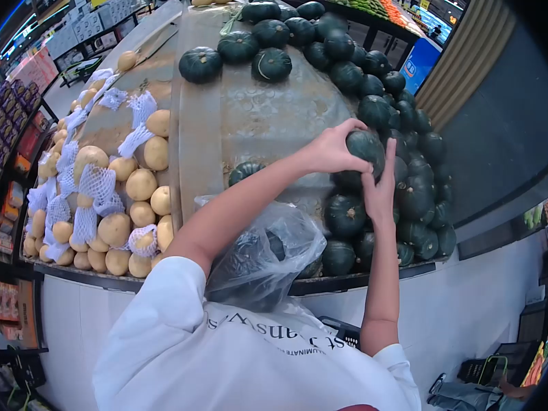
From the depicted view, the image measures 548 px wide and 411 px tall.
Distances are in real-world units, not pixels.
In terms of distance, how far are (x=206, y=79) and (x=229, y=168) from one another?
0.724ft

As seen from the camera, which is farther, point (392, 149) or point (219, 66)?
point (219, 66)

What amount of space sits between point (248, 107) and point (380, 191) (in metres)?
0.35

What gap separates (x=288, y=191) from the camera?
0.49 meters

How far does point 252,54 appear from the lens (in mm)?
413

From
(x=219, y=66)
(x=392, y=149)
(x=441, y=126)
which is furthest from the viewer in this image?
(x=441, y=126)

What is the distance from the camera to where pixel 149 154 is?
39.8 cm

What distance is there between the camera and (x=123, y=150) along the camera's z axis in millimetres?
372

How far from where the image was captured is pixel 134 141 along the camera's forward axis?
370mm

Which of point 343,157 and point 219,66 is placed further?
point 219,66

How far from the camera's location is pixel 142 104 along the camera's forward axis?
1.334 feet

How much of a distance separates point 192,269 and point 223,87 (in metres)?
0.42

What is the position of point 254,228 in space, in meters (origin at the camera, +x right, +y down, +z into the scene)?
(-0.030, 0.034, 0.316)

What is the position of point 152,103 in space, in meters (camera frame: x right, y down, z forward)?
(-0.292, -0.257, 0.412)

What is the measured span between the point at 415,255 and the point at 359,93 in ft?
1.61

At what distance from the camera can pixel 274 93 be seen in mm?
459

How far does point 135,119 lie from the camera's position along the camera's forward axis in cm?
41.5

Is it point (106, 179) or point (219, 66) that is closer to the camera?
point (106, 179)

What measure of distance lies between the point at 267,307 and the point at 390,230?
0.27 m

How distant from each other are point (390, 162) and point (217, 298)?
37.5 cm

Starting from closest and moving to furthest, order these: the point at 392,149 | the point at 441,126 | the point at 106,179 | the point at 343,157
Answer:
the point at 343,157
the point at 392,149
the point at 106,179
the point at 441,126

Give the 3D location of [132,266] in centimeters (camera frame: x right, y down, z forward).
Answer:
(-31.5, 13.4, 38.1)

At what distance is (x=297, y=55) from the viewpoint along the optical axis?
47.3cm
